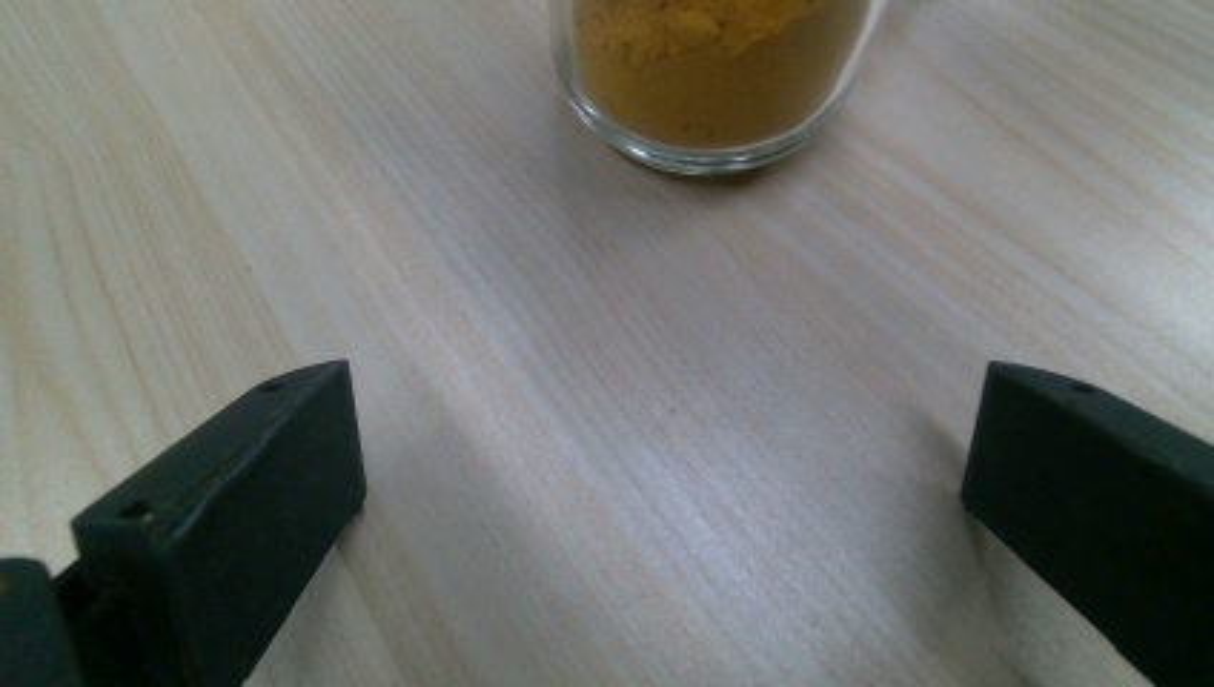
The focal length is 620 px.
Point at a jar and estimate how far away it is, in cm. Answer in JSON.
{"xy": [705, 81], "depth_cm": 14.4}
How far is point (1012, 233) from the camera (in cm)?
16.4
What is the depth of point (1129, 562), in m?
0.08
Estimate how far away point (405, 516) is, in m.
0.14
